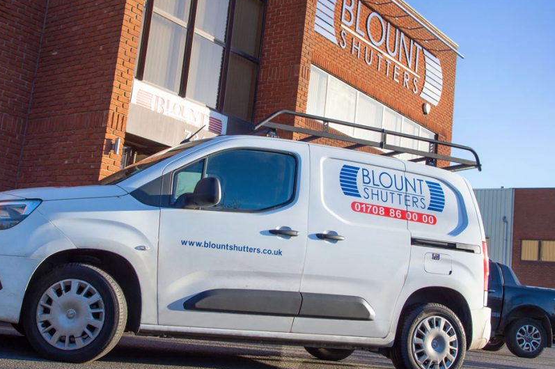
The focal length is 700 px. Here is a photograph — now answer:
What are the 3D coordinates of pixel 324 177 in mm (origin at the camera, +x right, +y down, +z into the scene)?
(398, -63, 6010)

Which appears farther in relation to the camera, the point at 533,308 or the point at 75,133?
the point at 533,308

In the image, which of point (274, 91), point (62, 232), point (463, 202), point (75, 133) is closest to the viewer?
point (62, 232)

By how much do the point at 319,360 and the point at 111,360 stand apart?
267cm

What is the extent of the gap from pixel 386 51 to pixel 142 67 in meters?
8.08

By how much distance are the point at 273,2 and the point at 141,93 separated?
12.6 feet

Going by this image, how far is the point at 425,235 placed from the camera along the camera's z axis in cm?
627

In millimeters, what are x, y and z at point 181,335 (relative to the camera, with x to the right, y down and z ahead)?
(-730, 1145, 5308)

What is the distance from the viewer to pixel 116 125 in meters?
9.84

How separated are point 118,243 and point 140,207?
332mm

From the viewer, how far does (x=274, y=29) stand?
13209 millimetres

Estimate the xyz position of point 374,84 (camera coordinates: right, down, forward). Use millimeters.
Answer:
(2293, -2372, 16664)

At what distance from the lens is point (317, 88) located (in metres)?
15.0

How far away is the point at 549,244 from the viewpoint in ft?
133

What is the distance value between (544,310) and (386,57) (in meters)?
7.05

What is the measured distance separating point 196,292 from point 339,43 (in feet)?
36.4

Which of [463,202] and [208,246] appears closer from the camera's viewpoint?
[208,246]

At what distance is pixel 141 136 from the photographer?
1062 cm

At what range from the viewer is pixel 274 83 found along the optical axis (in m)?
12.9

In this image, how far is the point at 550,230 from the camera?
40.5m

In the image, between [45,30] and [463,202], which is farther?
[45,30]

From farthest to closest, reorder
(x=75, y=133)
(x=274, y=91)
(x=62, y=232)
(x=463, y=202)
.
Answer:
(x=274, y=91) > (x=75, y=133) > (x=463, y=202) > (x=62, y=232)

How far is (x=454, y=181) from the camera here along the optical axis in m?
6.72
